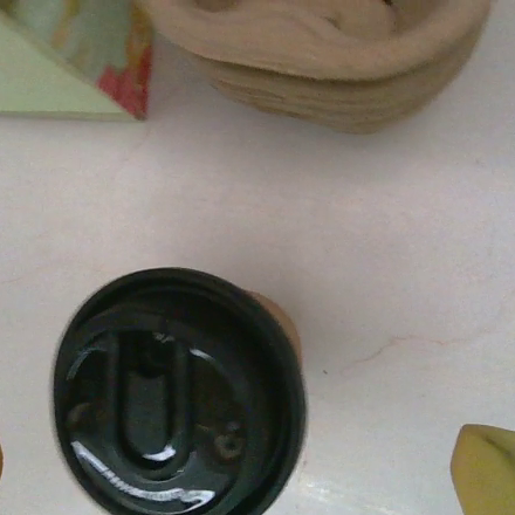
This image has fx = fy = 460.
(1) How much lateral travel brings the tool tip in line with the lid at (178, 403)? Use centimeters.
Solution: left by 1.4 cm
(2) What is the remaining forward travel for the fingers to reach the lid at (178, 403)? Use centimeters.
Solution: about 3.4 cm
